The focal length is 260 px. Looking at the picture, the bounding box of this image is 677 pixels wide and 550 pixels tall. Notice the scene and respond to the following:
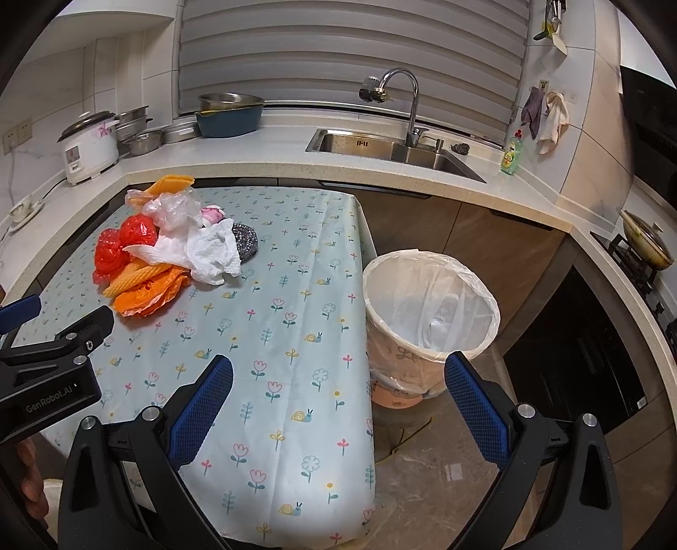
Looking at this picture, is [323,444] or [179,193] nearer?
[323,444]

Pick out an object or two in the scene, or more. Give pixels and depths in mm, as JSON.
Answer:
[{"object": "bin", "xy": [427, 313], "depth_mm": 565}]

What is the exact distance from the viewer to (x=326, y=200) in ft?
1.910

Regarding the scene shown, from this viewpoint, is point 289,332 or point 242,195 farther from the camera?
point 242,195

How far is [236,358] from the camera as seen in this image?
0.274 m

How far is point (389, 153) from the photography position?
1.003m

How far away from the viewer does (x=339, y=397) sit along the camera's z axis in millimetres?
255

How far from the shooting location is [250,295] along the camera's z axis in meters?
0.347

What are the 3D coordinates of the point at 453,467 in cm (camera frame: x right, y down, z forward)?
(44.2, 71.4, 76.8)

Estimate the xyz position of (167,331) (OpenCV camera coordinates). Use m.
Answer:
(-0.225, 0.060, 0.284)

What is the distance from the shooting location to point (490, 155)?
3.412 ft

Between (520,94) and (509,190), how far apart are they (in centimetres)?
70.1

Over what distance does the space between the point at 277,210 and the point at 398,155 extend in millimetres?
718

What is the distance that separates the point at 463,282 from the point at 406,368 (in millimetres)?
219

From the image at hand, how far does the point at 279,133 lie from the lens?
0.857 m

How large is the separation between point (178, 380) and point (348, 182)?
0.562m

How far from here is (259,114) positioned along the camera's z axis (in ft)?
2.773

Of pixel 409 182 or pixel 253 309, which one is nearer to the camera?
pixel 253 309
